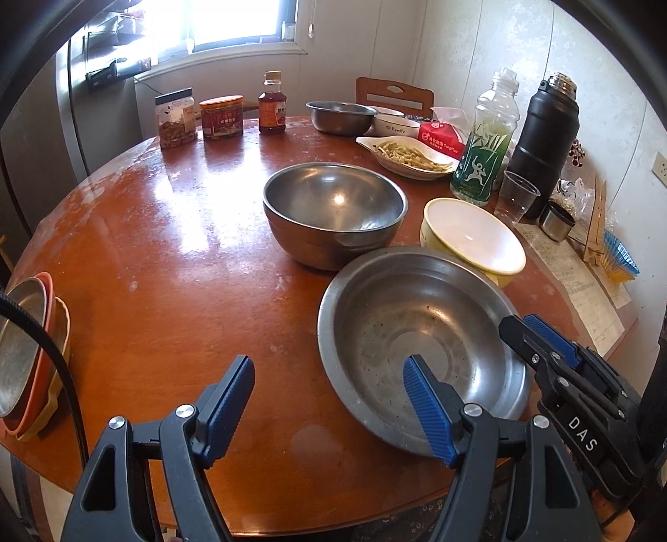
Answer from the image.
What's the z-distance of the yellow bowl at (x=475, y=234) from the camera?
1. 112 millimeters 2. 245 millimeters
2

Camera-wise, the deep steel bowl at (x=334, y=209) or the spot at (x=409, y=191), which is closer?
1. the deep steel bowl at (x=334, y=209) 2. the spot at (x=409, y=191)
1

Distance from the counter at (x=167, y=250) to the deep steel bowl at (x=334, y=209)?
1. 85 millimeters 2. 41 millimeters 3. 174 millimeters
3

